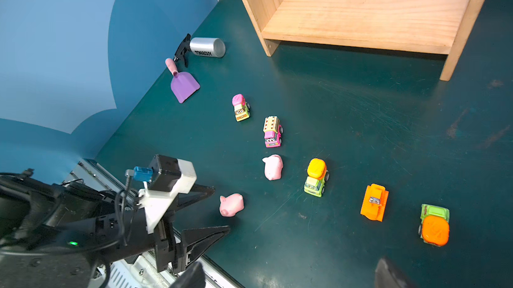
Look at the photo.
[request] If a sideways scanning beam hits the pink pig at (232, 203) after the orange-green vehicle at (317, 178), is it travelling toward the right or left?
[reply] Left.
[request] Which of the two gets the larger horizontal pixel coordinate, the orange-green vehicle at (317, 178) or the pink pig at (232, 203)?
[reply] The orange-green vehicle.
